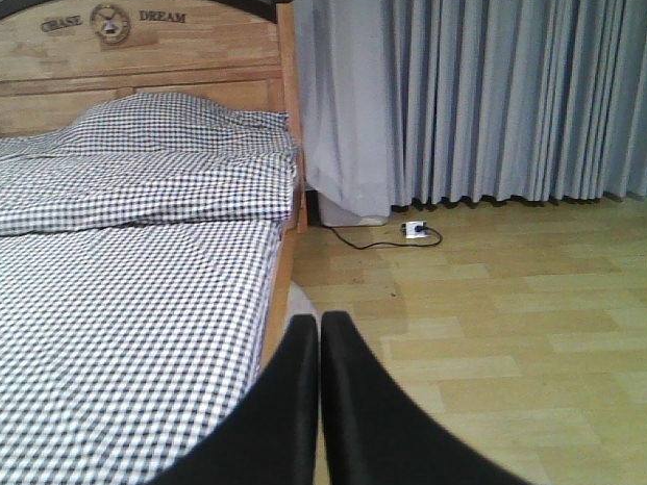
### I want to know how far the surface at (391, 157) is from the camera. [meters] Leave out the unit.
2.468

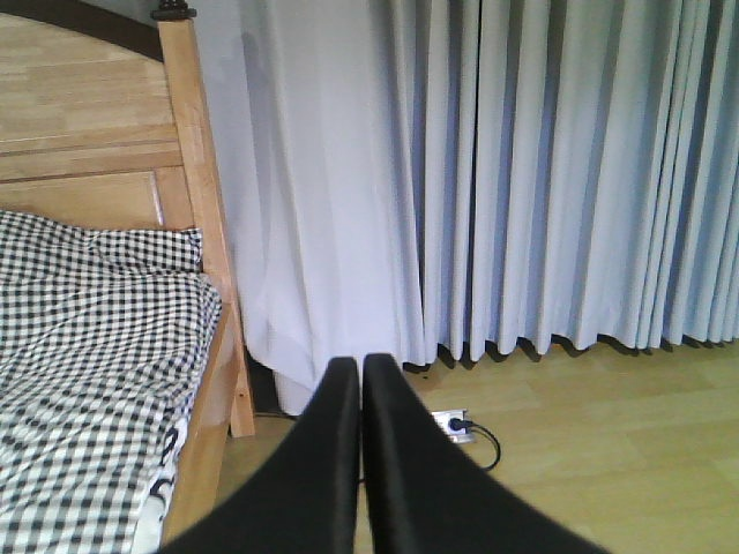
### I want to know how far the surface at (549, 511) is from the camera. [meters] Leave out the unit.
1.231

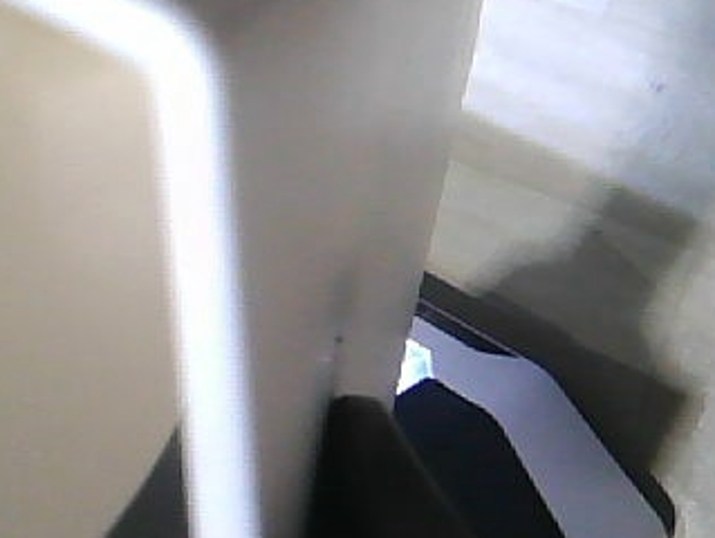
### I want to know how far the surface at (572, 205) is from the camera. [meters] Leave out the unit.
0.827

